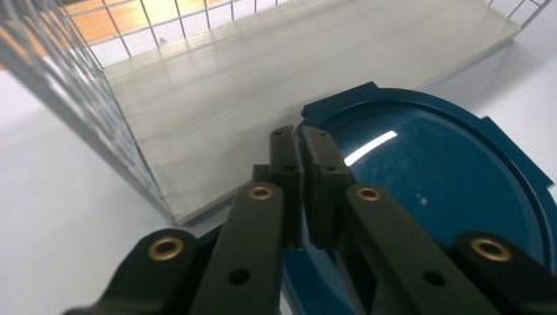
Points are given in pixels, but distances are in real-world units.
Input: Let me check the distance from the spot at pixel 117,150 to the spot at pixel 9,156. A rough figure will do. Reply in plain English.
Output: 153 mm or so.
Input: Please determine how far apart the spot at pixel 481,246 and the spot at pixel 197,156 are. A rough figure will do. Reply in plain English.
Output: Best guess: 183 mm.
Input: the depth at the spot at pixel 9,156? A rough figure will do. Reply in plain English.
Output: 203 mm, roughly.
Input: How far back from the lens is the spot at pixel 470,47? A rough figure will do. Reply in plain English.
Output: It's roughly 294 mm from the lens.
Input: Need depth of the spot at pixel 117,150 from the camera. A rough figure will do. Reply in plain English.
Output: Depth: 116 mm.
Input: Along the viewing direction, how far away is the spot at pixel 515,30? A rough figure will do. Reply in plain English.
Output: Close to 314 mm.
Input: Which sits further from the lens, the spot at pixel 197,156 or the spot at pixel 489,248? Reply in plain English.
Output: I'd go with the spot at pixel 197,156.
Input: At what distance from the camera does the spot at pixel 481,246 appear? A rough figure will do. Reply in plain English.
Output: About 61 mm.
